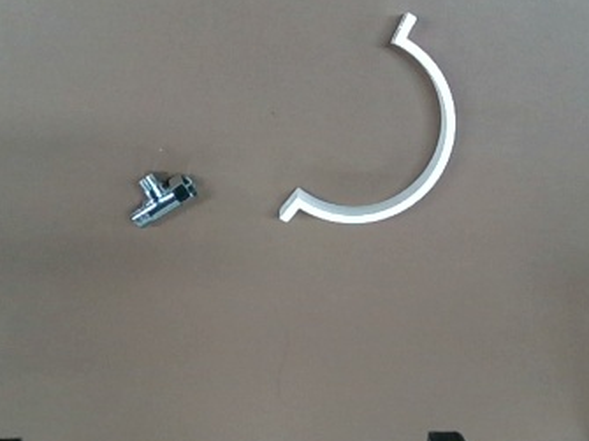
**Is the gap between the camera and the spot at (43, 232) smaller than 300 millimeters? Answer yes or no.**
no

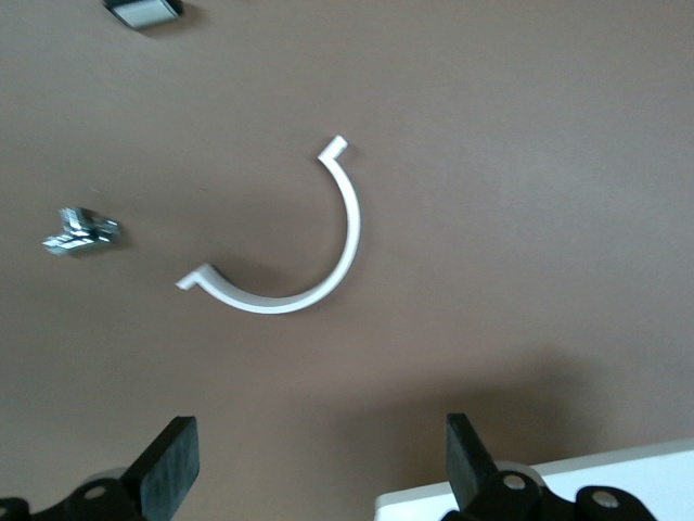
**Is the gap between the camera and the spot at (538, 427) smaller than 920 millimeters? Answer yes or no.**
yes

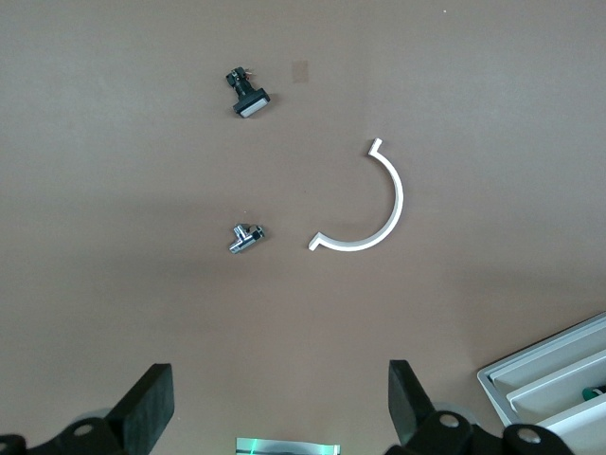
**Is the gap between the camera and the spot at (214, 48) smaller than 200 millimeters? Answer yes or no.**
no

